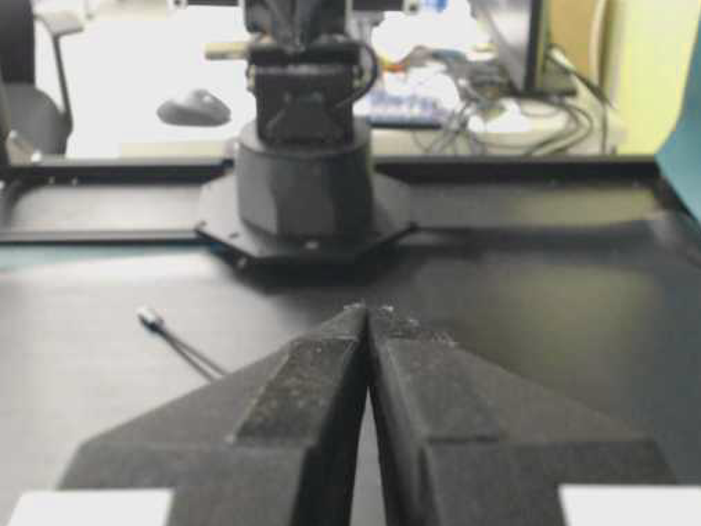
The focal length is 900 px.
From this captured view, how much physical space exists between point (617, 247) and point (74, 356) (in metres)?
0.463

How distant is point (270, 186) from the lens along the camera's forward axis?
0.678m

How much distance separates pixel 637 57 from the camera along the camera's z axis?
6.281 feet

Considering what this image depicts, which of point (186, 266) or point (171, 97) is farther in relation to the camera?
point (171, 97)

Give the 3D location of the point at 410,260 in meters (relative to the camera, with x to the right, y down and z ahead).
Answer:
(0.051, -0.002, 0.764)

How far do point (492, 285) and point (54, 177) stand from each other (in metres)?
0.455

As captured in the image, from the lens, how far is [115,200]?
0.867 metres

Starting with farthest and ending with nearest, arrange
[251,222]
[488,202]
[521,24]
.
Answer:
[521,24] > [488,202] > [251,222]

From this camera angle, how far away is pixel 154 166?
2.965ft

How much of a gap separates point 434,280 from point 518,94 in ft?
1.829

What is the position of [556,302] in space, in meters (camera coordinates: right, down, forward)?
(0.162, 0.031, 0.708)

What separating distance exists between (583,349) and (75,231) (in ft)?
1.451

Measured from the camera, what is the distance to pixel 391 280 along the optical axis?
735 millimetres

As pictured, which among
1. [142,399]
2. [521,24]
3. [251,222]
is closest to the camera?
[142,399]

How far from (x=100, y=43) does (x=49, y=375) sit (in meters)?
2.596

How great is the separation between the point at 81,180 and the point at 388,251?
1.093ft

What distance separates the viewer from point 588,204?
868 millimetres

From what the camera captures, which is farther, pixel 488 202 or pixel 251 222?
pixel 488 202

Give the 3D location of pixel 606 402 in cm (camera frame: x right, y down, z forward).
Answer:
(17.0, 9.3, 59.4)

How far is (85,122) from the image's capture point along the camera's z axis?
238.5 cm

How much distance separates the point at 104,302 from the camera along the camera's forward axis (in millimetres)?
703

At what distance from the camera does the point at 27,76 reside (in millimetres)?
2066

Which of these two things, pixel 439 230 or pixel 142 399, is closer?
pixel 142 399
